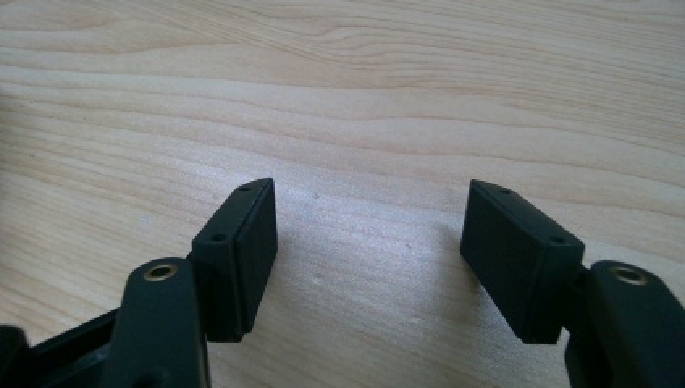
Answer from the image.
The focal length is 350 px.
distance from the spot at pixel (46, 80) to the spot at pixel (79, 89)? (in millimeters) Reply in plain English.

A straight line from the spot at pixel (46, 80) to the spot at pixel (79, 89) would be 16 millimeters long.

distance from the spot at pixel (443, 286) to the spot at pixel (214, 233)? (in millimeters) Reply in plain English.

A straight line from the spot at pixel (443, 286) to the spot at pixel (214, 233) would be 69 millimeters long.

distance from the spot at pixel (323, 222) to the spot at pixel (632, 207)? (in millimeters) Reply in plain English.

A straight line from the spot at pixel (323, 222) to the spot at pixel (632, 207) would be 105 millimeters long.

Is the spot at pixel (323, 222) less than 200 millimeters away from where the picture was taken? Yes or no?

Yes.

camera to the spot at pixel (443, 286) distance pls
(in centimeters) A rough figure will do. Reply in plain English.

The distance between the lens and the spot at pixel (443, 286) is 11 centimeters.

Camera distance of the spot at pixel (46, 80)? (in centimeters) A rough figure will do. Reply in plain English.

From where the picture was taken, the spot at pixel (46, 80) is about 14 centimeters away.

